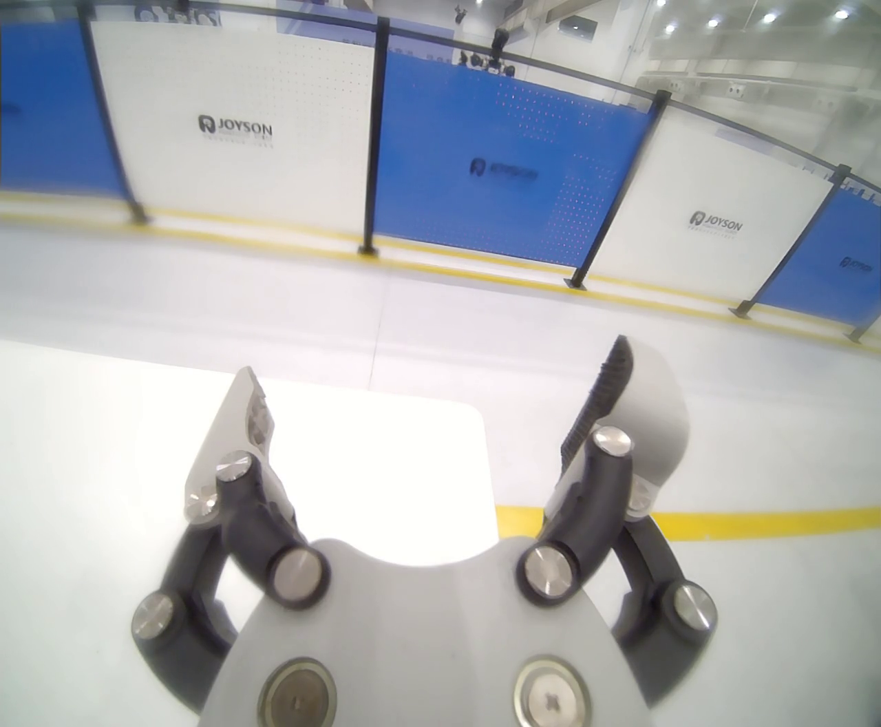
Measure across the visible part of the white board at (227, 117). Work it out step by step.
Real size ≈ 95.9 cm
Opposite edges: (217, 215), (237, 29)
Size in pixels = sqrt((237 - 217)^2 + (215 - 29)^2) = 187 px
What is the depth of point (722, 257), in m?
2.180
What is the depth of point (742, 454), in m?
1.357
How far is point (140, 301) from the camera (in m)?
1.444
